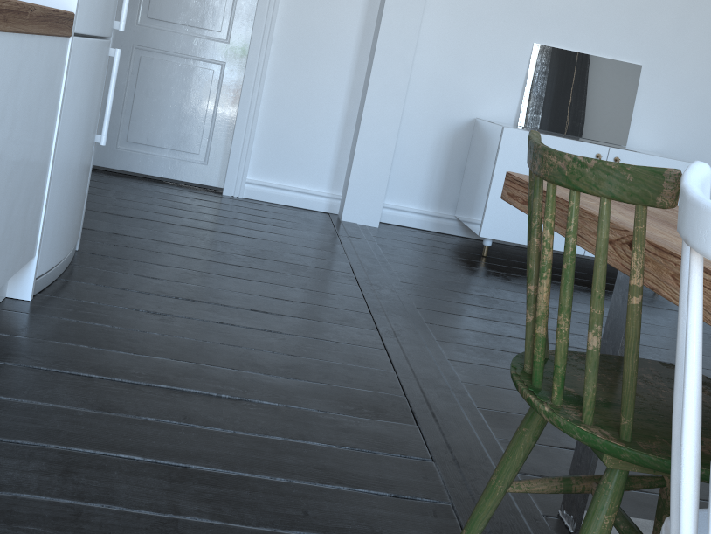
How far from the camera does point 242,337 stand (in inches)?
95.1

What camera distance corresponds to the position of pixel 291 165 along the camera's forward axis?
180 inches

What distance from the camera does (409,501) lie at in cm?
174

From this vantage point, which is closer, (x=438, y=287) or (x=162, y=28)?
(x=438, y=287)

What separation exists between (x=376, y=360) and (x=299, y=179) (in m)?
2.30

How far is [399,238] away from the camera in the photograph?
437 cm

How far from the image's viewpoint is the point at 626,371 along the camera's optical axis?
3.55ft

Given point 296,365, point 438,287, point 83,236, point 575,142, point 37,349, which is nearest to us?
point 37,349

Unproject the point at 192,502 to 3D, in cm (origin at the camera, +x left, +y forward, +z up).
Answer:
(32, 155, -45)

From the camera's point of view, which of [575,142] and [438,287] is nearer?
[438,287]

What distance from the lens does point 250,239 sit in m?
3.64

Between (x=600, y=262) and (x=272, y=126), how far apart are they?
11.9 ft

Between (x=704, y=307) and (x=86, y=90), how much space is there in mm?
2011

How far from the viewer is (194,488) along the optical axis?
1601 mm

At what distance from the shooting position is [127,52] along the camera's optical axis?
170 inches

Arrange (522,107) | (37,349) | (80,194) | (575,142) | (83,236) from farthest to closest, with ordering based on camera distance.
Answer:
(522,107)
(575,142)
(83,236)
(80,194)
(37,349)

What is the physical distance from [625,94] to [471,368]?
2802 mm

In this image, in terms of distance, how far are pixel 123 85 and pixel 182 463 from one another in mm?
3232

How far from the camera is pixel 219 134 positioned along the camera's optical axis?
452cm

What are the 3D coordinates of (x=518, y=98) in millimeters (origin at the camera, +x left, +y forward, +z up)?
(-992, 4626, 1020)

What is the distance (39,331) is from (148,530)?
2.96 feet

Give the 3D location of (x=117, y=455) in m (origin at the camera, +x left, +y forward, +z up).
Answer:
(0.49, 1.65, -0.39)

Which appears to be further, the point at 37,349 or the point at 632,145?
the point at 632,145
